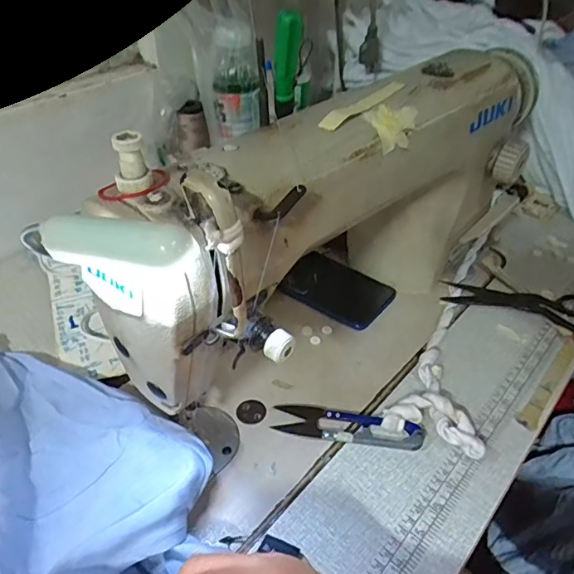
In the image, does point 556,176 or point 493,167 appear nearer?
point 493,167

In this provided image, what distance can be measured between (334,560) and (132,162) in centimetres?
27.9

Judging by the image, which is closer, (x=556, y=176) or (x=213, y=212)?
(x=213, y=212)

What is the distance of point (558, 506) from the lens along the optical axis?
54.9 cm

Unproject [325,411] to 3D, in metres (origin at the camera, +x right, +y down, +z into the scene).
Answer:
(0.032, 0.102, 0.418)

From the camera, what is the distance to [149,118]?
0.63 m

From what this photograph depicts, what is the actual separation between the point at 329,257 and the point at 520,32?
15.79 inches

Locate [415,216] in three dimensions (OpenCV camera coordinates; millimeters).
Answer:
(122, -67, 479)

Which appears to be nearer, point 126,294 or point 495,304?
point 126,294

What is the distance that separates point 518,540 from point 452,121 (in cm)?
47.7

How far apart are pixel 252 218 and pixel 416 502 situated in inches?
9.52

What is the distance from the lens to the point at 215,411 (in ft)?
1.39

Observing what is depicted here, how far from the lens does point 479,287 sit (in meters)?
0.56

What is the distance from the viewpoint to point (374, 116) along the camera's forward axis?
0.36m

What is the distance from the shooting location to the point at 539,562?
21.59 inches

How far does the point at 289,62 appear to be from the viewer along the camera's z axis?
51.6 cm

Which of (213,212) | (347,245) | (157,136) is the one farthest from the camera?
(157,136)

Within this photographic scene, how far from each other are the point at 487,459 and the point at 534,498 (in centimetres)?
25.7

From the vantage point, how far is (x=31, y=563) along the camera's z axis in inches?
12.48

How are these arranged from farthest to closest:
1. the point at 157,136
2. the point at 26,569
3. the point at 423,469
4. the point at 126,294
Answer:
the point at 157,136
the point at 423,469
the point at 26,569
the point at 126,294

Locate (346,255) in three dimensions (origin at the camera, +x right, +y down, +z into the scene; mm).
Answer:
(68, -37, 584)

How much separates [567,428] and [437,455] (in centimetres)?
27.9

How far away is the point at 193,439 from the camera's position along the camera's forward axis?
362 mm
